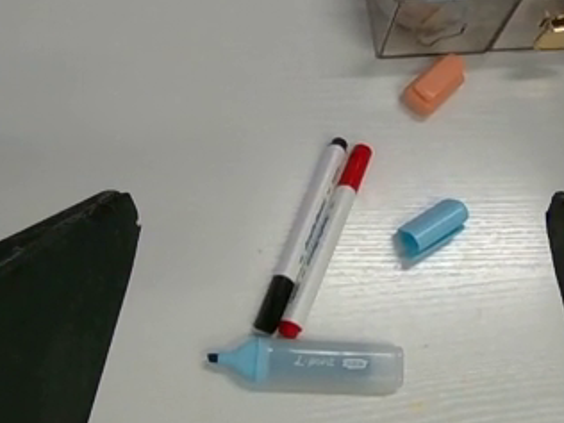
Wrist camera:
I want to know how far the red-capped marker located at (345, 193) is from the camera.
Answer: 41.0 cm
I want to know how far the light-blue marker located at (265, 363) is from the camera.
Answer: 35.7 cm
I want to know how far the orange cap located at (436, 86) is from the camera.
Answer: 44.5 cm
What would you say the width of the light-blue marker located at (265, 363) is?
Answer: 2.6 cm
